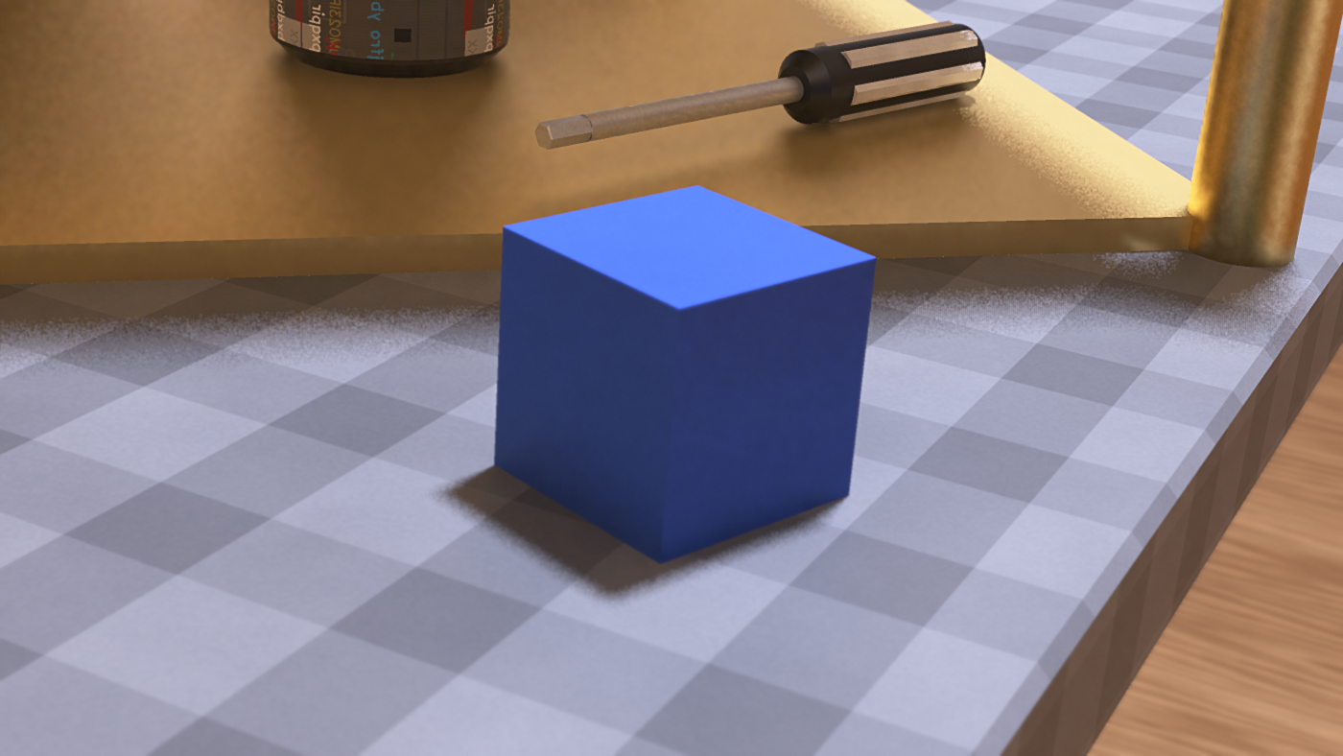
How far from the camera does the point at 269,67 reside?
0.44 metres

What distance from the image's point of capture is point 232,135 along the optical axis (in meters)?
0.39

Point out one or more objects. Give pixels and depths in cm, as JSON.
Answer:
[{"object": "cube", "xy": [680, 366], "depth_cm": 24.6}]

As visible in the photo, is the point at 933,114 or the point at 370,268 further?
the point at 933,114

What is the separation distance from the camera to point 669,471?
25.1 cm

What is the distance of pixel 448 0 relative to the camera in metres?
0.43

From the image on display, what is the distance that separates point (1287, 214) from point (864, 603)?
166mm

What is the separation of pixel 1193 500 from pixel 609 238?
101 millimetres

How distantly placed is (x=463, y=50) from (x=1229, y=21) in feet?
0.53

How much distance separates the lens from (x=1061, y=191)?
1.287 feet

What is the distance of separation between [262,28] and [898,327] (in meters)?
0.20

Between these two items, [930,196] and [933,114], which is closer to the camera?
[930,196]

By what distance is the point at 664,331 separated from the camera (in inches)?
9.66

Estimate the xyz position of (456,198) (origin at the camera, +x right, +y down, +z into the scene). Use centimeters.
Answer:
(-3.9, -3.2, 36.3)

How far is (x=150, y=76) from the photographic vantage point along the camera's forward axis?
423 millimetres

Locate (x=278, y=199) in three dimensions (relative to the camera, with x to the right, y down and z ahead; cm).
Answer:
(-6.9, -3.1, 35.6)

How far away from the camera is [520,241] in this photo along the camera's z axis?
0.26 meters
